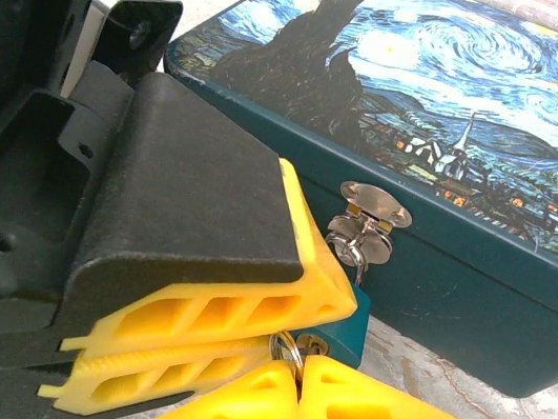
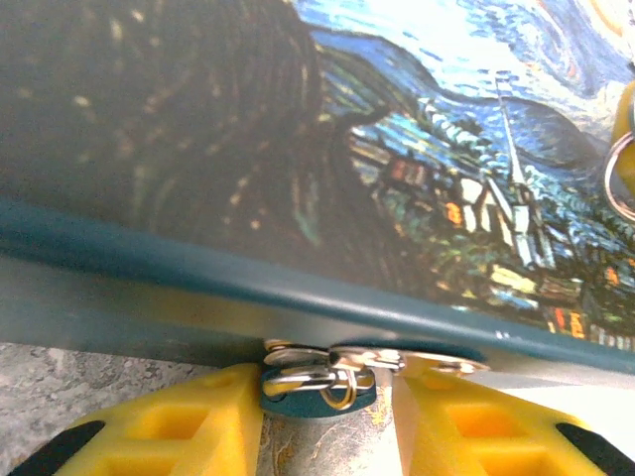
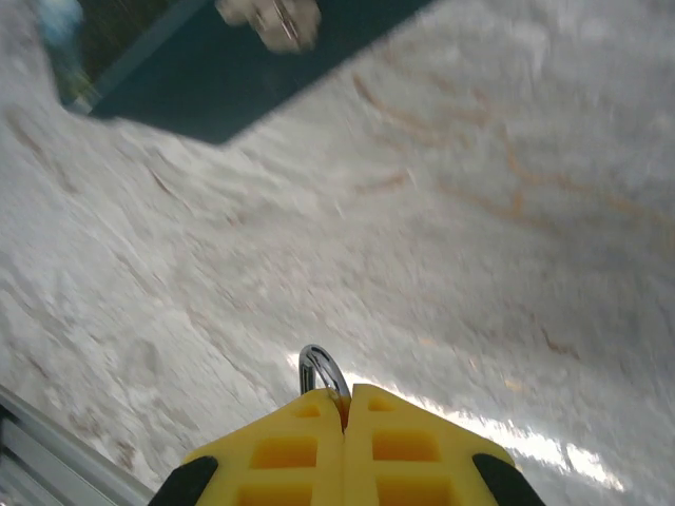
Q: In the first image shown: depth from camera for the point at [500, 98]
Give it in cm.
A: That's 13 centimeters.
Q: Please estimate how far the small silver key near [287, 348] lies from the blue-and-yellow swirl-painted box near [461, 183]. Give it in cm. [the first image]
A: That's roughly 6 centimeters.
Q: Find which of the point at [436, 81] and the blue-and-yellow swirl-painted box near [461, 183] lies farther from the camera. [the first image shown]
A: The farther one is the point at [436, 81].
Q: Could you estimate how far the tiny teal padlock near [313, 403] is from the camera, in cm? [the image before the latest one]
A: Depth: 8 centimeters.
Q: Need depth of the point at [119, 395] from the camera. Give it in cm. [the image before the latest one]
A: The camera is 9 centimeters from the point at [119, 395].
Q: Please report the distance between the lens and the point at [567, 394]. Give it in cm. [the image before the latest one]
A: I'd say 16 centimeters.
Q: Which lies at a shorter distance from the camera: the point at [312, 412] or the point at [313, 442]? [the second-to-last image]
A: The point at [312, 412] is the nearer one.
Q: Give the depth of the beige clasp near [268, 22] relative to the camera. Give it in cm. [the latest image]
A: 14 centimeters.
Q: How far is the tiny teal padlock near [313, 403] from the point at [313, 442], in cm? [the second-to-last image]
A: Best guess: 3 centimeters.
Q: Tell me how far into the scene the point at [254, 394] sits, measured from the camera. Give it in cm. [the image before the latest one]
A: Somewhere near 8 centimeters.
